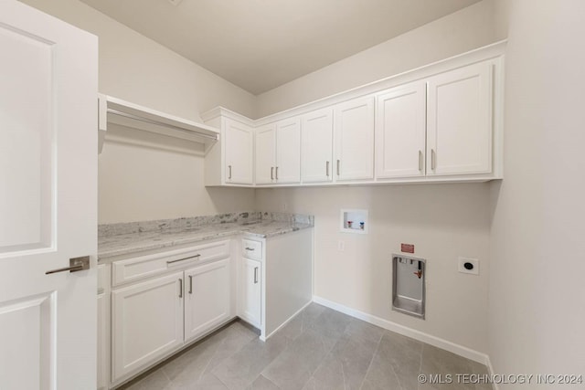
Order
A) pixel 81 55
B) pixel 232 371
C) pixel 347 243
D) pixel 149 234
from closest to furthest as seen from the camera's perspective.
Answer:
pixel 81 55
pixel 232 371
pixel 149 234
pixel 347 243

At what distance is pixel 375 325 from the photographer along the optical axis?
6.70 ft

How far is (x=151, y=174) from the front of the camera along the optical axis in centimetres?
197

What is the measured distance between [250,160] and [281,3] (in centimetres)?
152

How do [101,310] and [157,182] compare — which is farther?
[157,182]

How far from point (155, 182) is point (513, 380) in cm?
291

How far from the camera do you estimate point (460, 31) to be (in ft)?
5.43

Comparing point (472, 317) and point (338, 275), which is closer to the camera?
point (472, 317)

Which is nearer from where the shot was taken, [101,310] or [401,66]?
[101,310]

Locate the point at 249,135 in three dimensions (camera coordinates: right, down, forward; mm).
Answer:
(-548, -749, 2520)

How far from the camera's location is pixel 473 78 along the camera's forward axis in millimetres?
1315

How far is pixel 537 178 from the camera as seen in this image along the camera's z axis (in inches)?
32.8

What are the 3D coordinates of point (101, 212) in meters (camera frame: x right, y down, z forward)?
(-1.59, 0.14, 1.66)

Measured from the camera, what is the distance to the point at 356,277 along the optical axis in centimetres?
218

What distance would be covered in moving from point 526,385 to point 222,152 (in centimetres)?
261

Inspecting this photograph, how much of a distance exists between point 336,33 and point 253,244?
2164 mm

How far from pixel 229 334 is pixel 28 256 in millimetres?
1592

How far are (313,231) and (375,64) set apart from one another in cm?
195

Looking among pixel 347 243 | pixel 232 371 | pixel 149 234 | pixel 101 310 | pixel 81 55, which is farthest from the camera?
pixel 347 243

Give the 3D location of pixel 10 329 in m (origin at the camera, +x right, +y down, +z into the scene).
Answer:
(-1.18, 0.56, 0.83)

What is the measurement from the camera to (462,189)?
1.64m

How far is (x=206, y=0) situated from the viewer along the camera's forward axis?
157 centimetres

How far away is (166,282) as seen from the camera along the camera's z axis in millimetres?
1537
